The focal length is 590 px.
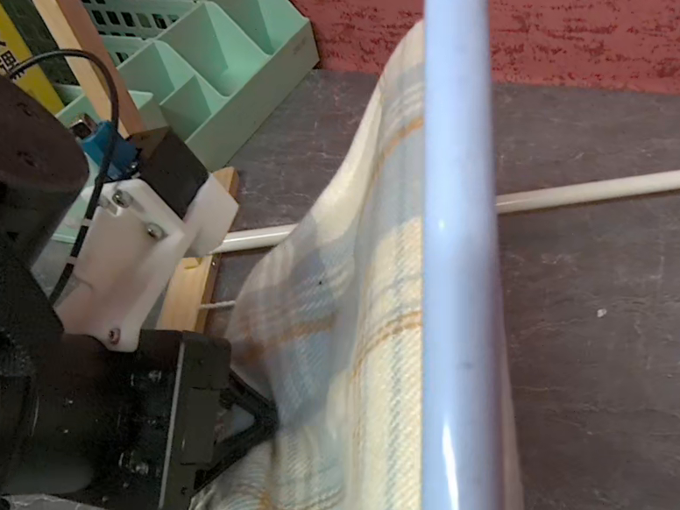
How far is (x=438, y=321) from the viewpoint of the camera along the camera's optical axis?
71mm

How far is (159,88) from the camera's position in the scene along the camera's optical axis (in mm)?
618

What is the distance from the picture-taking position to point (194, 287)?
476mm

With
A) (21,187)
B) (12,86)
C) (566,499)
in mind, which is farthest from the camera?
(566,499)

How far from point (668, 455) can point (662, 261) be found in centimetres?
15.2

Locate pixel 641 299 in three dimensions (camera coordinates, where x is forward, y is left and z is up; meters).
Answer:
(0.376, -0.208, -0.027)

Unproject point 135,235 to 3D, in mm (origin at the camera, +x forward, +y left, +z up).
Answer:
(267, 80, 5)

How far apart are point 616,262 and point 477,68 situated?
373 millimetres

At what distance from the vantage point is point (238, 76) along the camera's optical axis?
69.2cm

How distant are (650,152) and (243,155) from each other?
381mm

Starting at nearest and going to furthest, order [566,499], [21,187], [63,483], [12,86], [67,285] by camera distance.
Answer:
[21,187] < [12,86] < [63,483] < [67,285] < [566,499]

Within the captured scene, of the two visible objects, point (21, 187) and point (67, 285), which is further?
point (67, 285)

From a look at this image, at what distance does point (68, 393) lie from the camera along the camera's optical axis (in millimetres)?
223

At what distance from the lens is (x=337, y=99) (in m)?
0.664

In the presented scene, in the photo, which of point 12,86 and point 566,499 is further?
point 566,499

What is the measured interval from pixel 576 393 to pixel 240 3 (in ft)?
1.790

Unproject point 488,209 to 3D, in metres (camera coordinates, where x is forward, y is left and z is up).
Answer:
(0.075, -0.019, 0.005)

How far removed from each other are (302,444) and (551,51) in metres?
0.483

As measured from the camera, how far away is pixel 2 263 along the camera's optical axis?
169mm

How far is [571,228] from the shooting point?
44.4 centimetres

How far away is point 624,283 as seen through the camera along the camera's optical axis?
39.0 cm

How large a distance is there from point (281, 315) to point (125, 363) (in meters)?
0.107
